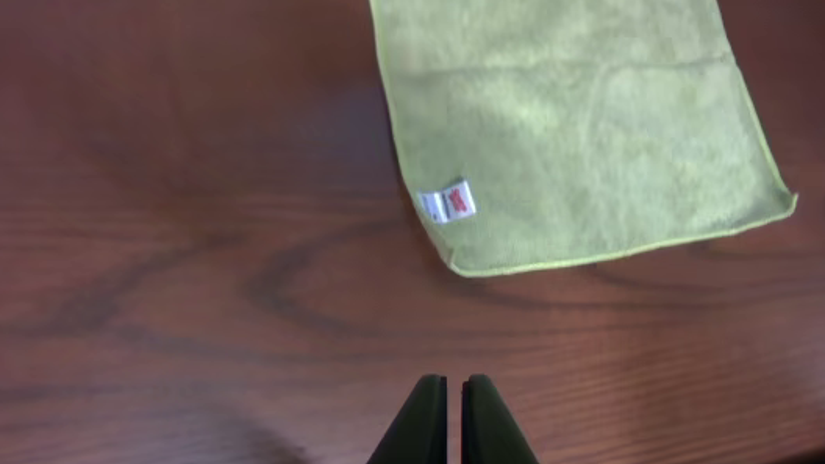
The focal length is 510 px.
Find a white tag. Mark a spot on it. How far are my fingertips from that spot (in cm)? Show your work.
Where the fingertips would meet: at (446, 399), depth ≈ 9.5 cm
White tag: at (449, 203), depth ≈ 33.2 cm
Ahead = object depth − fingertip depth = 33.2 − 9.5 = 23.7 cm
Right of the fingertips ≈ 0.0 cm
Down from the fingertips ≈ -4.4 cm
Straight-line distance = √(ahead² + right² + down²) = √(23.7² + 0.0² + (-4.4)²) = 24.1 cm
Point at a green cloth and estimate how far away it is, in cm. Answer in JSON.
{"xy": [569, 103], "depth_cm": 37.4}
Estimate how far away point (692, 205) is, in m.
0.377
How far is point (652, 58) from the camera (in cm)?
40.4
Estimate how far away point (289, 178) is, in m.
0.314
